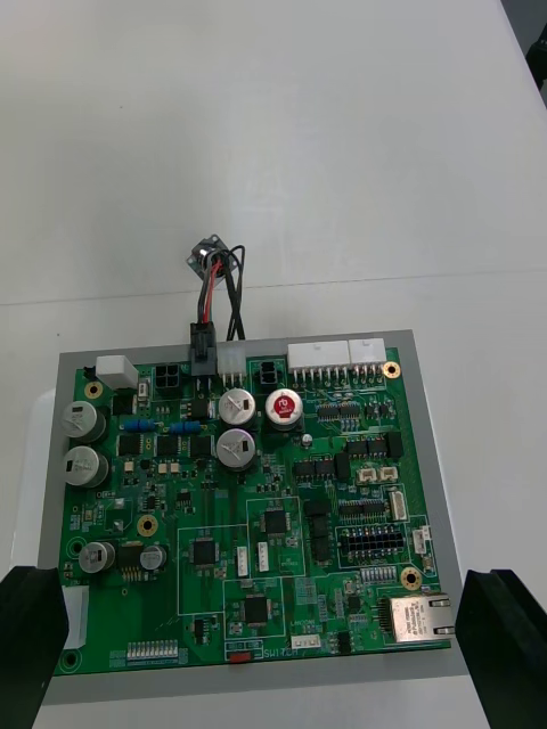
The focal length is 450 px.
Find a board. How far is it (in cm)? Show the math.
Pixel: (339, 538)
Opposite edges: (63, 522), (424, 497)
Size in the image = √((424 − 63)² + (522 − 497)²) = 362 px
True size ≈ 17.5 cm
Distance from the camera = focal length × true size / size in the image = 450 × 17.5 / 362 = 21.8 cm
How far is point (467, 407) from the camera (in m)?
0.374
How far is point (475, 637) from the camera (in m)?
0.092
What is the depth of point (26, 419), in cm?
37.4
